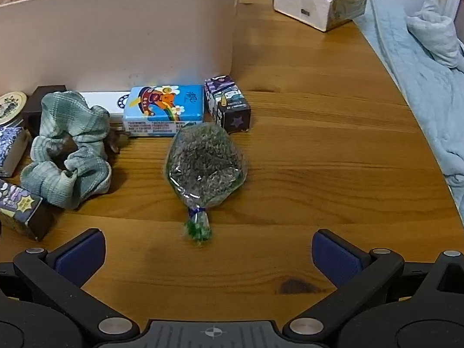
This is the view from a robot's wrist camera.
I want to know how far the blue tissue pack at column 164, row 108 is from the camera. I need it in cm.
Its depth is about 26.0 cm.

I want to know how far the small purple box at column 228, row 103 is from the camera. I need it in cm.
Its depth is about 26.2 cm.

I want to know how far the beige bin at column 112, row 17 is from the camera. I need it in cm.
Its depth is about 23.2 cm.

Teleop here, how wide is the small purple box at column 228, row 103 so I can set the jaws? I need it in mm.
32 mm

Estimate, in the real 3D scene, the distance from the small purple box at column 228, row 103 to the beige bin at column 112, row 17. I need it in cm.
Somewhere around 11.8 cm.

